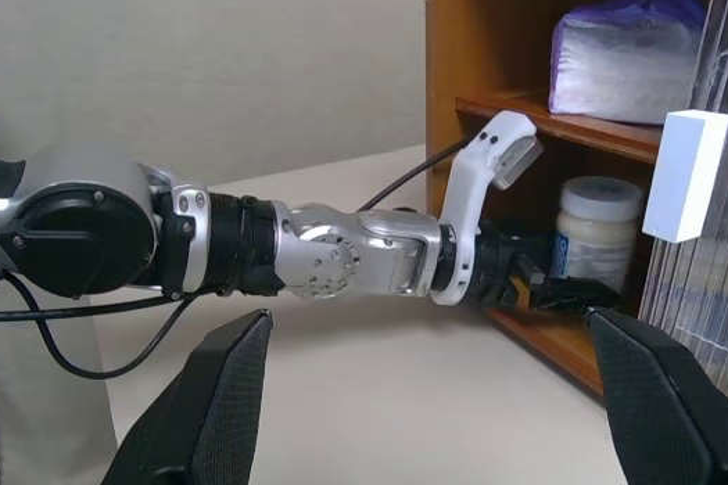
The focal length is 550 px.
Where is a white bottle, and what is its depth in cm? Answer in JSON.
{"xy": [601, 212], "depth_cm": 33.4}
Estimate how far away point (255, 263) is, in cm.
32.0
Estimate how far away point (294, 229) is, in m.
0.324
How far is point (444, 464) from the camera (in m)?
0.327
